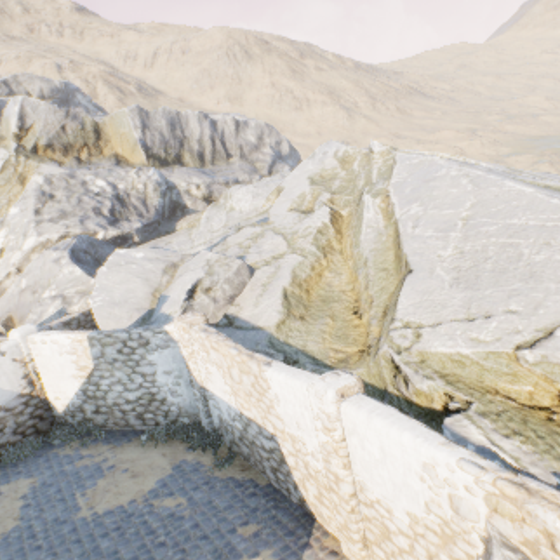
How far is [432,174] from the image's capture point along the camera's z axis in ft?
51.9

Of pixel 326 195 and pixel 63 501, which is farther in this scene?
pixel 326 195

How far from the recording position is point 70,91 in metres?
54.1

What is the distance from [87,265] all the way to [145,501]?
43.9 ft

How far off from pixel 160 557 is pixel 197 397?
4563mm

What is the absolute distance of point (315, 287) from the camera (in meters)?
16.0

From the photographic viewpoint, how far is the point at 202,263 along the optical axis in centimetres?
1708

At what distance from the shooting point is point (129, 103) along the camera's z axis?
71.1 meters

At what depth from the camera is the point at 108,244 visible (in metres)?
26.6

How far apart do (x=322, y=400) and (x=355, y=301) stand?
6.72 meters

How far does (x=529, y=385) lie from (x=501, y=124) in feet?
221

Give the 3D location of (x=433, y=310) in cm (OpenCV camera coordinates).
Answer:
(312, 62, 1091)

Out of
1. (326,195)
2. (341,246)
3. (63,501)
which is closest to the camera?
(63,501)

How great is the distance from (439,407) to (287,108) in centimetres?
6879

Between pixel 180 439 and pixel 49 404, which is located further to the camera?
pixel 49 404

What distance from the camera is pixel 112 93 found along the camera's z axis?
7193 centimetres

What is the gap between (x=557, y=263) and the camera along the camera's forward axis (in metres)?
9.87

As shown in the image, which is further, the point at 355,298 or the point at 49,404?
the point at 49,404

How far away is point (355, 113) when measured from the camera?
72.1 metres

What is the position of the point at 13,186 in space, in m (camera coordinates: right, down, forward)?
(-15.32, -5.33, 34.00)

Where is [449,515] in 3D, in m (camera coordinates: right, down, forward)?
(2.11, 2.91, 6.60)

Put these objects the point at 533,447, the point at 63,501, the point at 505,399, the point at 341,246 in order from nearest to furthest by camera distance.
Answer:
1. the point at 533,447
2. the point at 505,399
3. the point at 63,501
4. the point at 341,246

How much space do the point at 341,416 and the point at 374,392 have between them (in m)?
3.18
